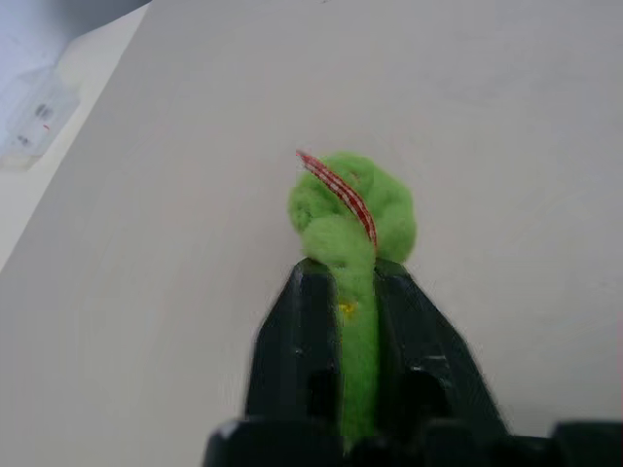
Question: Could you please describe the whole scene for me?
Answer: A dark gripper is holding a soft, fuzzy green item with a thin ribbon on it. Below is a plain, pale surface, and a clear plastic-looking item with dark and red marks is partly visible near the upper left edge.

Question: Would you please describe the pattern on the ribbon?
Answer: The ribbon has a red and white checked pattern.

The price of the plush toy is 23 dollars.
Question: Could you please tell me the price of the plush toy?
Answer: The price of the plush toy is 23 dollars.

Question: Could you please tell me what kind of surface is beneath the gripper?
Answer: A plain, light grey surface.

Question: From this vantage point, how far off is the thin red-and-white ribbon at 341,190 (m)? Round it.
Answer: 0.10 m

